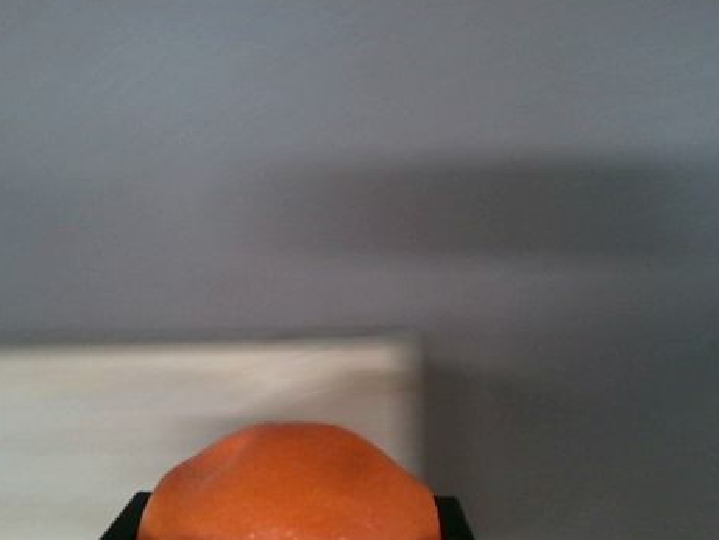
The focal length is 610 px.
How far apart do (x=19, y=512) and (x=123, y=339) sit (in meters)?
0.08

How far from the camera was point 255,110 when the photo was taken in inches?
7.92

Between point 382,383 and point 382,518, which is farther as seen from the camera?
point 382,383

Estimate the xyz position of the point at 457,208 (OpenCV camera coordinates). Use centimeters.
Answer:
(3.3, -2.0, 20.6)

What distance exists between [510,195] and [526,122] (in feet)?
0.08

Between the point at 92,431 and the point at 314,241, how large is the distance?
0.11 meters

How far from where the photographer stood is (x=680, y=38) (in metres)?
0.20

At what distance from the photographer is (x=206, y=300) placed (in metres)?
0.21

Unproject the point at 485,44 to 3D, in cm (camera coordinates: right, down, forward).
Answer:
(3.9, -7.1, 19.6)

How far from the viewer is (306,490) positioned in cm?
12.3

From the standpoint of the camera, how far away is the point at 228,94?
0.20m

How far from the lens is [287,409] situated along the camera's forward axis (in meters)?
0.21

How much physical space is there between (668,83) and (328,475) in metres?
0.16

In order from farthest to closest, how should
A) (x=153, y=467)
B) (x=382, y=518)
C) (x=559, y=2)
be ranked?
(x=153, y=467) > (x=559, y=2) > (x=382, y=518)

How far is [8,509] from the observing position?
0.22 metres

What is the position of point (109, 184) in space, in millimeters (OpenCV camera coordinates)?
(-86, -29, 206)

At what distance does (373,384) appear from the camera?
0.686 ft

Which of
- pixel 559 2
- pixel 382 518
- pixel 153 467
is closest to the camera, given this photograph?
pixel 382 518

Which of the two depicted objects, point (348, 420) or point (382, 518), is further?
point (348, 420)

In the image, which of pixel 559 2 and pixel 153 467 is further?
pixel 153 467

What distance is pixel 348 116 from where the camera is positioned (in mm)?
201

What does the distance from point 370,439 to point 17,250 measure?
0.14 meters

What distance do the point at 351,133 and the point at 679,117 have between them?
104 mm
